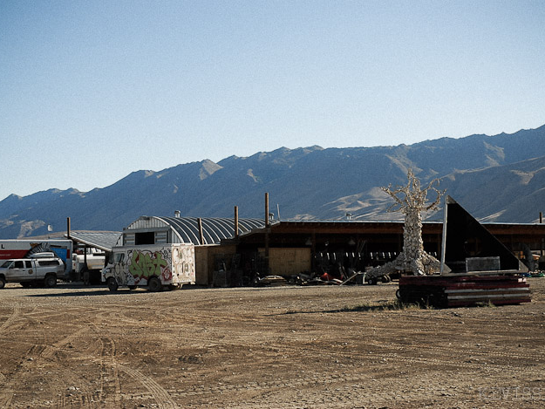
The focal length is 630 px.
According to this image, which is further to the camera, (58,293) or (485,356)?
(58,293)

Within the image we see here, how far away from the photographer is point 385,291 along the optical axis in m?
27.7

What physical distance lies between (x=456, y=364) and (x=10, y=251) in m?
40.0

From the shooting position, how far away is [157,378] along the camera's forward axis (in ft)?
32.0

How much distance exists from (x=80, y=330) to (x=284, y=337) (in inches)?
211

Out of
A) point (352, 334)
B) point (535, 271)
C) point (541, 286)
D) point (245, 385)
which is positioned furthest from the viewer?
point (535, 271)

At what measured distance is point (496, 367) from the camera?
9859mm

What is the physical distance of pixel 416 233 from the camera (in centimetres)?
3356

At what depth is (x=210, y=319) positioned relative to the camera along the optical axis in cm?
1773

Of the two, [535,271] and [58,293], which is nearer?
[58,293]

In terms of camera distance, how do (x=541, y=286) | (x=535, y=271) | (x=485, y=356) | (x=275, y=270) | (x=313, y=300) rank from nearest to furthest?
(x=485, y=356), (x=313, y=300), (x=541, y=286), (x=275, y=270), (x=535, y=271)

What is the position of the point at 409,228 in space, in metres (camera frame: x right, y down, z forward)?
(7.35, 1.31, 33.62)

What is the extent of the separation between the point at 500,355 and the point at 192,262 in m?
23.9

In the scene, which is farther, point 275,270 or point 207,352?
point 275,270

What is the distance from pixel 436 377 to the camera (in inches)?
366

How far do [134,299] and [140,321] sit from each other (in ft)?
27.9

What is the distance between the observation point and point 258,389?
8844 mm

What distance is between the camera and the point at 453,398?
315 inches

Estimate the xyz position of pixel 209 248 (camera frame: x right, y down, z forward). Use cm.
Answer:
(-376, 262, 3753)

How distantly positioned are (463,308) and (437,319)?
3034 mm

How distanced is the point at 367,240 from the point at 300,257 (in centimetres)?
606

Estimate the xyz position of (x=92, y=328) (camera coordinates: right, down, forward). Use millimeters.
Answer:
(-4597, 3170, 16031)

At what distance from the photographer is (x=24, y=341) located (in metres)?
14.0
